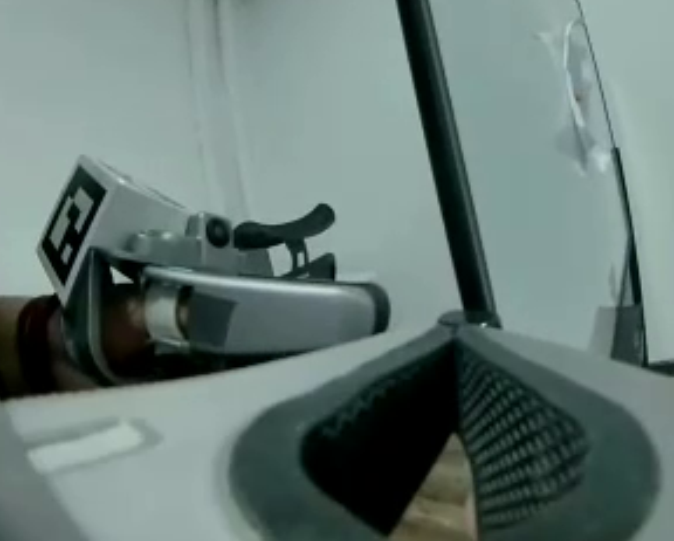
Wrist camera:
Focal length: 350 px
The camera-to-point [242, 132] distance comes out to 1.68 m.
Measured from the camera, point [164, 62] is 1.43 m away.
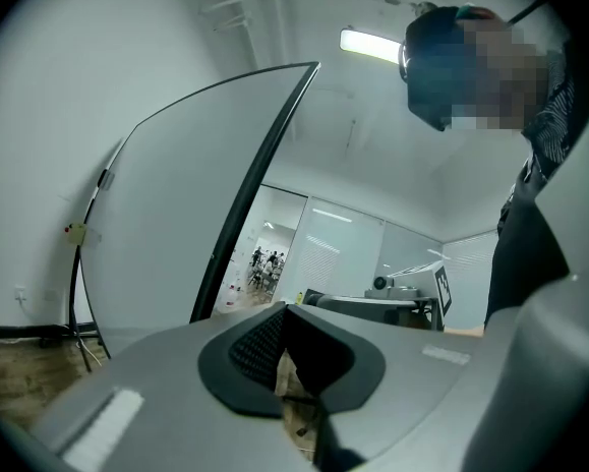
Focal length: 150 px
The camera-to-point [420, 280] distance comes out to 0.15 m.
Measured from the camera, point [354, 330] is 0.07 m away.
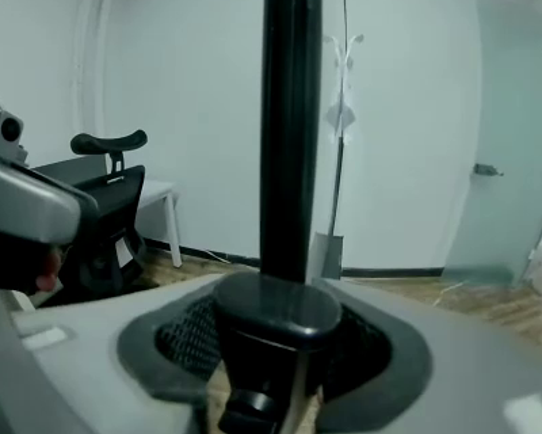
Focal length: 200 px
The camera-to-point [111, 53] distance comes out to 0.89 m.
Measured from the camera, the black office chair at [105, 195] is 0.64 m away.
